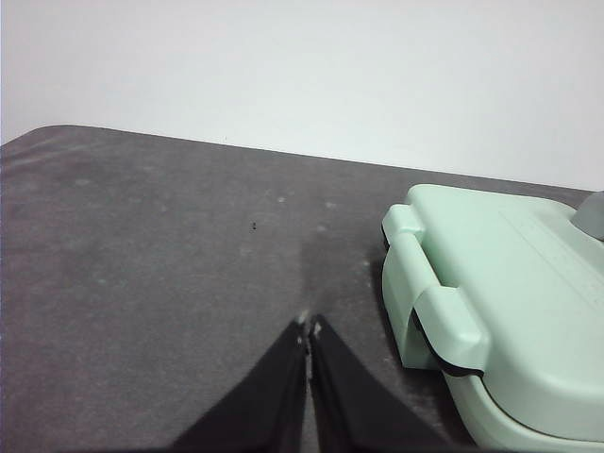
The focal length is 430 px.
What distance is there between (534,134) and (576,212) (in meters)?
0.41

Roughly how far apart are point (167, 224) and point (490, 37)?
54.3cm

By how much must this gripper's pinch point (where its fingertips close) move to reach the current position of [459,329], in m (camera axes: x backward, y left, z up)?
(-0.112, -0.081, -0.027)

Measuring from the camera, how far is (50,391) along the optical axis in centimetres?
25.1

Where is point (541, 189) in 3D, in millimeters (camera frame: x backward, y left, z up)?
(-738, -397, 65)

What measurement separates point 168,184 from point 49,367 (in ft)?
0.98

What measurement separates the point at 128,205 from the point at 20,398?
0.25 meters

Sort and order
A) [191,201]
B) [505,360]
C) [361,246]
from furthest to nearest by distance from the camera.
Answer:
[191,201], [361,246], [505,360]

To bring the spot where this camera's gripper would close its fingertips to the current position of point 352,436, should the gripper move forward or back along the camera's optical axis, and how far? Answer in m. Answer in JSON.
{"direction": "back", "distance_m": 0.055}

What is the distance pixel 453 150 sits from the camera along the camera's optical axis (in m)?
0.73

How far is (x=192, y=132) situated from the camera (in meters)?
0.69

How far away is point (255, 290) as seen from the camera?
1.202ft

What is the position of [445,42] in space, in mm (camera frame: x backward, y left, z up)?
(-647, -205, 277)

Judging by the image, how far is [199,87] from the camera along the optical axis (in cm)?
65.9

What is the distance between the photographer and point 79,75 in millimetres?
643

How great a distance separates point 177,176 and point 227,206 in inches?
4.08

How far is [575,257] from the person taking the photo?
0.31m

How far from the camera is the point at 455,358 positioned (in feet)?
0.76

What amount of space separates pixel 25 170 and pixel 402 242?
445 millimetres

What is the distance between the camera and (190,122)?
2.240 ft

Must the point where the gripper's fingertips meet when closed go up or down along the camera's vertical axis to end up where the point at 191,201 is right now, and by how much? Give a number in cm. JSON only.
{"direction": "up", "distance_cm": 5.9}

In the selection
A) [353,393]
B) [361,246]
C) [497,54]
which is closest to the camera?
[353,393]

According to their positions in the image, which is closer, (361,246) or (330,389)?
(330,389)

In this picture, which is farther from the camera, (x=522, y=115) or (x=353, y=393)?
(x=522, y=115)

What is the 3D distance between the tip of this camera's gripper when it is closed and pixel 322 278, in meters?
0.27

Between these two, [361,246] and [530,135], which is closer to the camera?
[361,246]

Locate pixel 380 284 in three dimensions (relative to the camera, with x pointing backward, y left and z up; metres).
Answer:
(-0.402, -0.067, -0.054)
